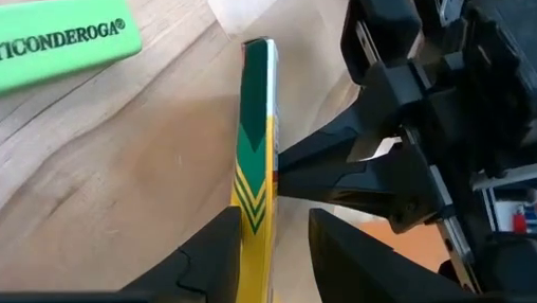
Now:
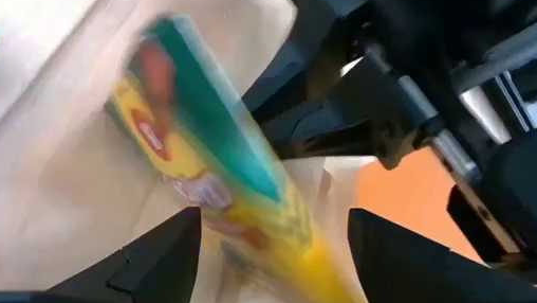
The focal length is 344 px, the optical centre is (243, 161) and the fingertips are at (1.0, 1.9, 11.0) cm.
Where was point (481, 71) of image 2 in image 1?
[493, 181]
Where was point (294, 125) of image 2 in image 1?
[339, 177]
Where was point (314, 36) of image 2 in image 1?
[376, 113]
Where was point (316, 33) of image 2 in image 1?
[378, 111]
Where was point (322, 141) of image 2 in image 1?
[352, 195]
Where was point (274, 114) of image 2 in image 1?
[320, 162]
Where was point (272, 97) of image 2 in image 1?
[326, 149]
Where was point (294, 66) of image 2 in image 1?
[350, 130]
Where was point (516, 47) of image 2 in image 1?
[525, 171]
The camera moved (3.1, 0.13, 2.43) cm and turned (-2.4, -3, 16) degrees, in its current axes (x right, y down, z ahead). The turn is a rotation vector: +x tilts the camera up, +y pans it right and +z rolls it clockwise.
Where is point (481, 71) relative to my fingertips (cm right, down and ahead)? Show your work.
Match in image 1: (493, 181)
Lens distortion: small
Without the rotation = (493, 181) rotated by (2.4, 3, -16) degrees = (516, 92)
Parallax in x = 516 - 481 = 35 px
Pixels from centre = 516 - 243 = 273 px
Depth = (focal length * move right - pixels from centre * move ahead) / parallax = (344 * 3.1 - 273 * 2.43) / 35 = (1066.4 - 663.39) / 35 = 403.01 / 35 = 11.5 cm
Right of the camera = (x - centre x) * depth / focal length = (481 - 243) * 11.5 / 344 = 8.0 cm
Down from the camera = (y - centre y) * depth / focal length = (71 - 161) * 11.5 / 344 = -3.0 cm
From the fingertips = (right, down, depth) - fingertips = (8.0, -3.0, 11.5) - (1.0, 1.9, 11.0) = (7.0, -4.9, 0.5) cm
Would closing now pinch that exact spot? no
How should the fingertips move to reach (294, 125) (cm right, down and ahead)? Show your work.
Match in image 1: (339, 177)
Lens distortion: small
Without the rotation = (339, 177) rotated by (2.4, 3, -16) degrees = (357, 133)
Parallax in x = 357 - 294 = 63 px
Pixels from centre = 357 - 243 = 114 px
Depth = (focal length * move right - pixels from centre * move ahead) / parallax = (344 * 3.1 - 114 * 2.43) / 63 = (1066.4 - 277.02) / 63 = 789.38 / 63 = 12.5 cm
Right of the camera = (x - centre x) * depth / focal length = (294 - 243) * 12.5 / 344 = 1.9 cm
Down from the camera = (y - centre y) * depth / focal length = (125 - 161) * 12.5 / 344 = -1.3 cm
From the fingertips = (right, down, depth) - fingertips = (1.9, -1.3, 12.5) - (1.0, 1.9, 11.0) = (0.9, -3.2, 1.5) cm
Would closing now pinch that exact spot? no
